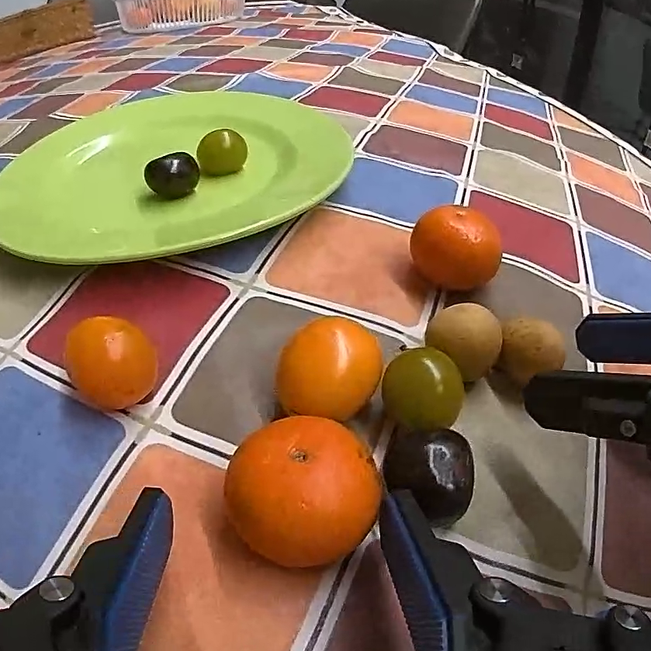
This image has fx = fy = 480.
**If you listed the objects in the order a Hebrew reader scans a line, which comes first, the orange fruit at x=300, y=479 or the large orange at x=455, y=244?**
The large orange

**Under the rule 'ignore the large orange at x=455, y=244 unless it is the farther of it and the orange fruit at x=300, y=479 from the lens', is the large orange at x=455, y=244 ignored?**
No

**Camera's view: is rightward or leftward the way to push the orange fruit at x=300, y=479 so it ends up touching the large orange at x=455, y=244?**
Rightward

